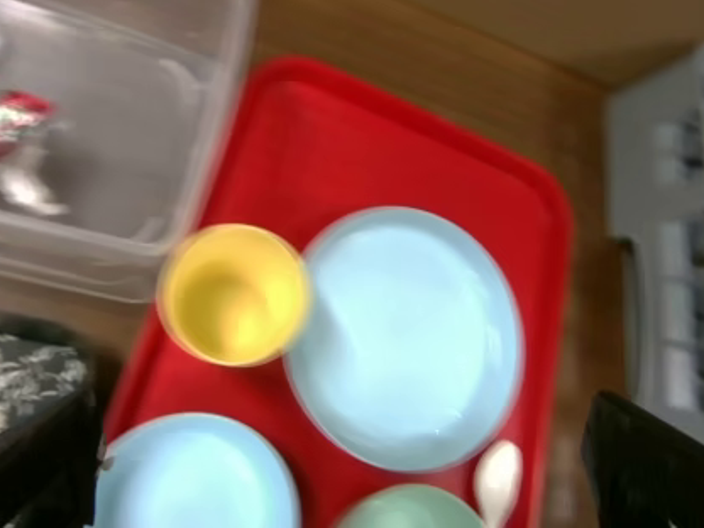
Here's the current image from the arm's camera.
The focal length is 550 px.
### Give the lateral move that would center the gripper on the red tray at pixel (337, 149).
left: 0.009 metres

### What's the sideways correction so the jaws line up with the large pale blue plate at pixel (405, 359)?
[A] right: 0.042 metres
[B] left: 0.042 metres
A

### How far must the end effector move forward until its tips are level with the red tray at pixel (337, 149)?
[A] 0.094 metres
[B] 0.181 metres
[C] 0.346 metres
C

### What is the depth gap between the gripper fingertips and the large pale blue plate at pixel (405, 359), along the approach direction only?
[A] 0.248 metres
[B] 0.113 metres
[C] 0.051 metres
[D] 0.023 metres
A

